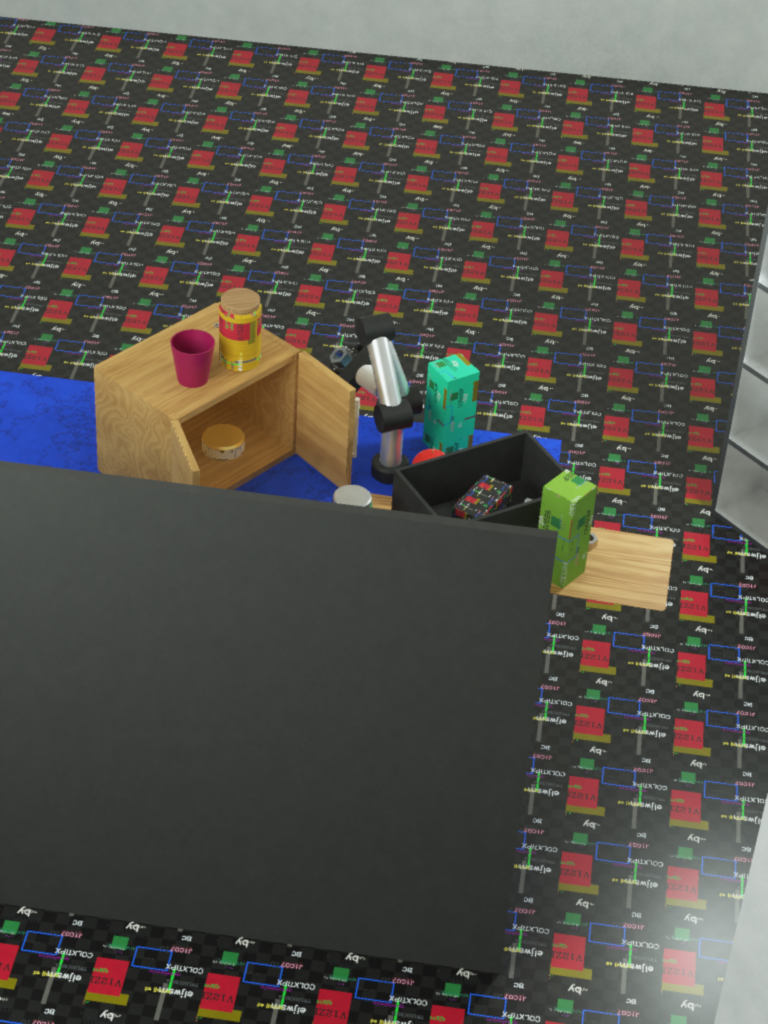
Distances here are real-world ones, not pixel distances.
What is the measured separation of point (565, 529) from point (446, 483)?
12.83 inches

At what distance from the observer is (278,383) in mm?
4354

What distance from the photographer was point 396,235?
247.60 inches

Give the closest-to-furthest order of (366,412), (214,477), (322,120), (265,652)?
(265,652), (214,477), (366,412), (322,120)

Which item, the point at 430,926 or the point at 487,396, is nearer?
the point at 430,926

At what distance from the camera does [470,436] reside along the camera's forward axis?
4.445 m

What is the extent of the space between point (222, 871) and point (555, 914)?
0.687 meters

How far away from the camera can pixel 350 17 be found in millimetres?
7058

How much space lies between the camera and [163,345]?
14.008 feet

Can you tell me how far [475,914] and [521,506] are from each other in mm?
775

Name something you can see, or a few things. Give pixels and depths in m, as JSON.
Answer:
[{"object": "box", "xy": [570, 521], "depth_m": 4.051}]

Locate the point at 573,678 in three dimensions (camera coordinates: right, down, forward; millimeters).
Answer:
(422, 371, 4904)

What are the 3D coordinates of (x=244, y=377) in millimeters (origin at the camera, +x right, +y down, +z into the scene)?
(-266, -257, 4202)

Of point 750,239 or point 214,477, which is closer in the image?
point 214,477

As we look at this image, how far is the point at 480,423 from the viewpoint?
221.19 inches

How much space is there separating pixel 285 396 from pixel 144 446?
0.323 meters

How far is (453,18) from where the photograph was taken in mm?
7020

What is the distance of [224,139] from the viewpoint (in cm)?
665.8
